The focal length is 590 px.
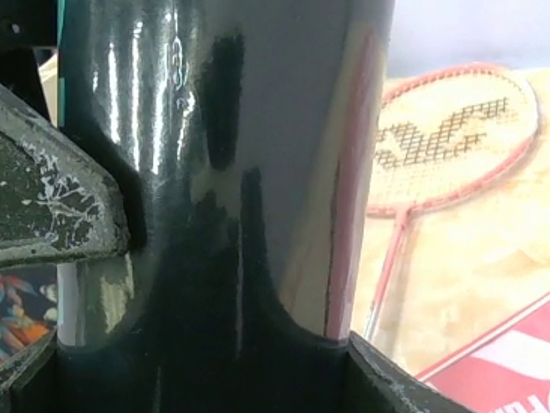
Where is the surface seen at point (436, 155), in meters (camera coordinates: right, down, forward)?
(0.149, -0.046, 0.573)

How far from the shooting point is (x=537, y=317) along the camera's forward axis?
0.374 meters

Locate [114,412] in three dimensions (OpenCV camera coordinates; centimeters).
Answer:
(-2.9, 3.8, 10.3)

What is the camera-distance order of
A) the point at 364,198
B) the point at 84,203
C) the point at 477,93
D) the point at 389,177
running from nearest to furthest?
the point at 84,203 → the point at 364,198 → the point at 389,177 → the point at 477,93

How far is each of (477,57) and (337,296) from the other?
2.042 feet

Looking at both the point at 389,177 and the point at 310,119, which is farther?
the point at 389,177

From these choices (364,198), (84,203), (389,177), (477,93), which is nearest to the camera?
(84,203)

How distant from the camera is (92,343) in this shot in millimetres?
104

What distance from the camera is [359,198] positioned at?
0.381 ft

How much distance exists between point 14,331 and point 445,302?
0.374 meters

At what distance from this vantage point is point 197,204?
9.6cm

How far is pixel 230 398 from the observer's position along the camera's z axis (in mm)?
102

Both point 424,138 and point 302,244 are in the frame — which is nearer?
point 302,244

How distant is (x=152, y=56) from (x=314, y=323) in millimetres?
55

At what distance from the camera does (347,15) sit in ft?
0.332

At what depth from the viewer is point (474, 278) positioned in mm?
436

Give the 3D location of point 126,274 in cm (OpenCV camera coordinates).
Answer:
(-2.5, 1.2, 9.9)

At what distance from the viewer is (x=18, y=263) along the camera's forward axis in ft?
0.320

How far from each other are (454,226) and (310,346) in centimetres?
40.6

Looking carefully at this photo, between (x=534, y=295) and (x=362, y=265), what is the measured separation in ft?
0.457

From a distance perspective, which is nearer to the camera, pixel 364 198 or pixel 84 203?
pixel 84 203

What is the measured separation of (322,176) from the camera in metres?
0.104
